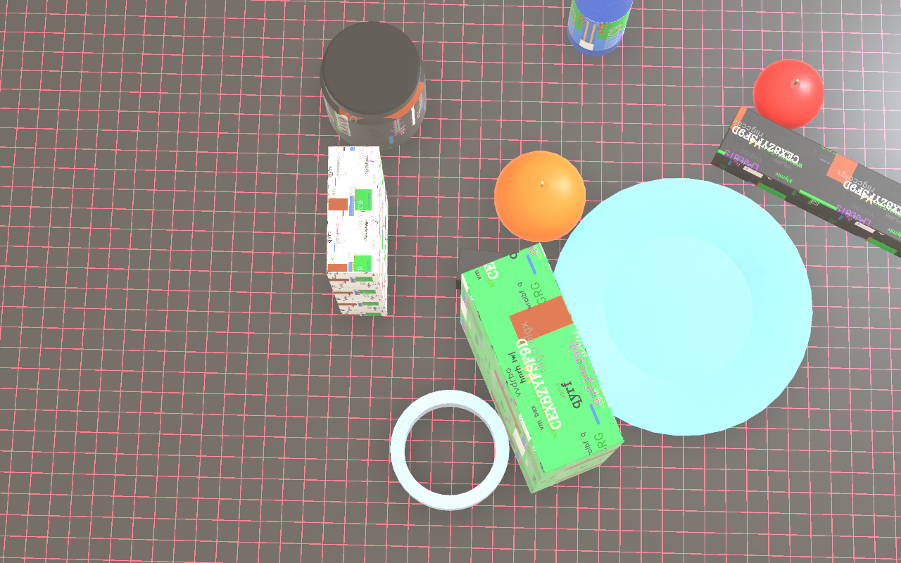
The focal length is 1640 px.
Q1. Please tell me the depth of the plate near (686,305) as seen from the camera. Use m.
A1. Around 1.39 m.

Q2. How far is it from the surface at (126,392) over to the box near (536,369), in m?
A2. Around 0.39 m.

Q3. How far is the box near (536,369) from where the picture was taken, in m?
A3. Around 1.18 m.

